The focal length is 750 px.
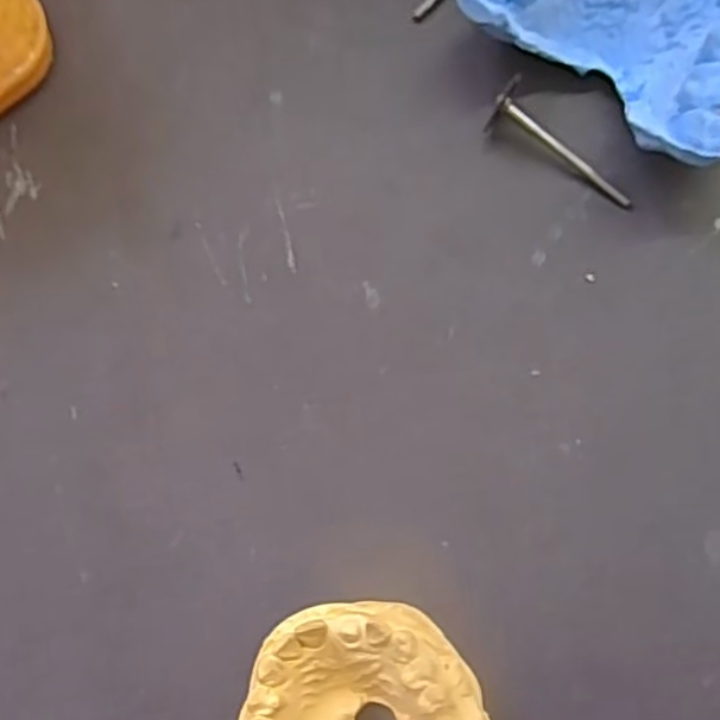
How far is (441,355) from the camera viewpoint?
215 millimetres

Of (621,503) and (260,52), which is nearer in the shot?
(621,503)

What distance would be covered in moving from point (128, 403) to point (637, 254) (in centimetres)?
14.9

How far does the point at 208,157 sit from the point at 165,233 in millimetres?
25

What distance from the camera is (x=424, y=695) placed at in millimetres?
170

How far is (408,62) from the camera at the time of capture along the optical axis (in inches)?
9.35

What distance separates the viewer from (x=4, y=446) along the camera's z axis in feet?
0.738

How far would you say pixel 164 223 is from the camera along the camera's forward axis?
0.775 feet

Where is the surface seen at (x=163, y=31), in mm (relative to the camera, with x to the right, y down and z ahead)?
(-56, -89, 253)

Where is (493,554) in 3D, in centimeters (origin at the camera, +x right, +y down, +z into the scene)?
(3.7, 5.5, 19.9)

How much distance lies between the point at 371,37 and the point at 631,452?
137 millimetres

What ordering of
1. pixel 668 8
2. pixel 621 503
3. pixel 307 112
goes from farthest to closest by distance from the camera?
pixel 307 112 > pixel 668 8 > pixel 621 503

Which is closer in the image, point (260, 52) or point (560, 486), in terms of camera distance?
point (560, 486)

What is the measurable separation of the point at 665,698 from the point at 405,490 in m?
0.091

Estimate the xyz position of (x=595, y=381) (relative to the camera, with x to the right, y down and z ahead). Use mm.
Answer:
(65, 8, 205)

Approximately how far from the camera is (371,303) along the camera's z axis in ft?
0.724

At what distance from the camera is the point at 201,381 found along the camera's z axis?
224mm

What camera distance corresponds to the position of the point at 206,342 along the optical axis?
0.226 meters

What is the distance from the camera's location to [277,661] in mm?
176

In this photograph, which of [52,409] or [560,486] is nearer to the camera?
[560,486]

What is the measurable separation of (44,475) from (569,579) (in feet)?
0.504

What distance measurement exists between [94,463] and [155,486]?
0.019 metres

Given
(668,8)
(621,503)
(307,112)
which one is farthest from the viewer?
(307,112)
